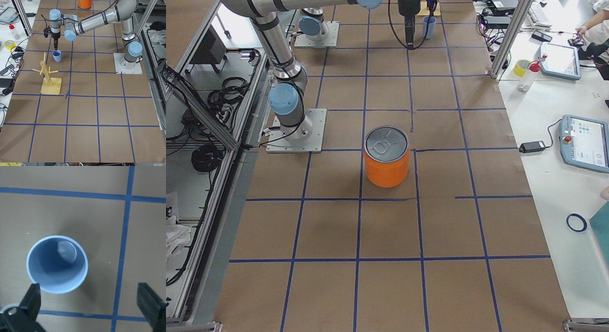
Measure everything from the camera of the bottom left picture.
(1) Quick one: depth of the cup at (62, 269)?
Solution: 0.291 metres
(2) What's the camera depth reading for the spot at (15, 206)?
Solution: 0.295 metres
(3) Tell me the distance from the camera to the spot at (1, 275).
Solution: 0.314 metres
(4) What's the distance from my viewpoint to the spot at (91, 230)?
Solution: 0.304 metres
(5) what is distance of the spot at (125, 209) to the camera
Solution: 0.300 metres
